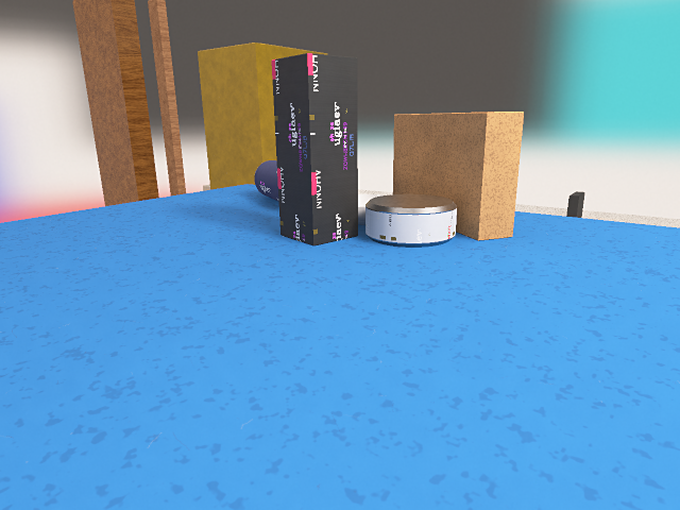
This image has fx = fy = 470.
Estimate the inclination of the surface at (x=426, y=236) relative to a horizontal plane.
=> 90°
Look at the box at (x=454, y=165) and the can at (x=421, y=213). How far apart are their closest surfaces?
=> 0.8 cm
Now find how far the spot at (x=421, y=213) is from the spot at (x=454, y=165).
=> 8.5 cm
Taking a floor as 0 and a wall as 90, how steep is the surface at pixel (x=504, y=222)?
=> 90°
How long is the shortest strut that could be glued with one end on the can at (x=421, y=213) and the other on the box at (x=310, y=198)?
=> 0.7 cm
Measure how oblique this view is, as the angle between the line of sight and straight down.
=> 74°
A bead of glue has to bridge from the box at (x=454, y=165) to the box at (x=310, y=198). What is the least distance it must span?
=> 9.6 cm
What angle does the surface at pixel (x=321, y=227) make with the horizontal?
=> 90°
